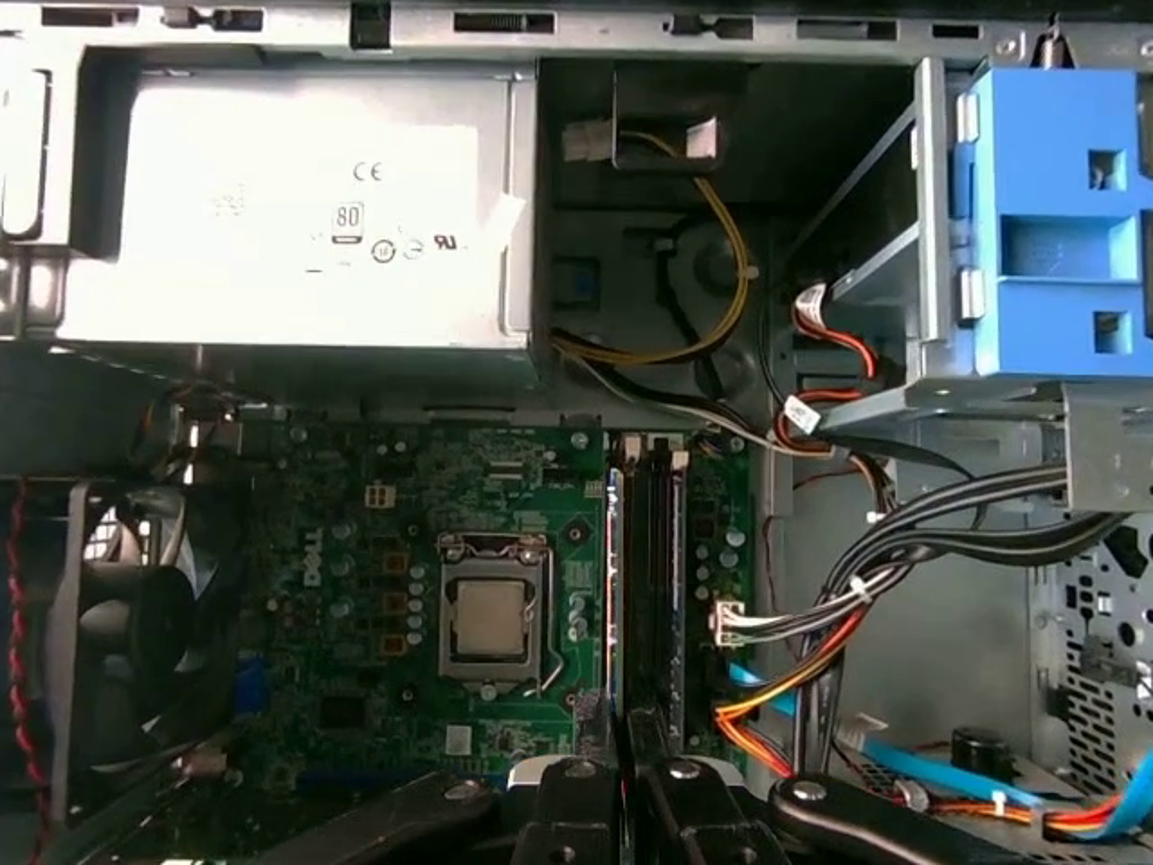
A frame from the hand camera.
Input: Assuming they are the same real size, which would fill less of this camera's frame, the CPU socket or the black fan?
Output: the CPU socket
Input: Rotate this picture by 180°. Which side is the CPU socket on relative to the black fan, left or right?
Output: left
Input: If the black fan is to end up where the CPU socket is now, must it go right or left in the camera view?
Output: right
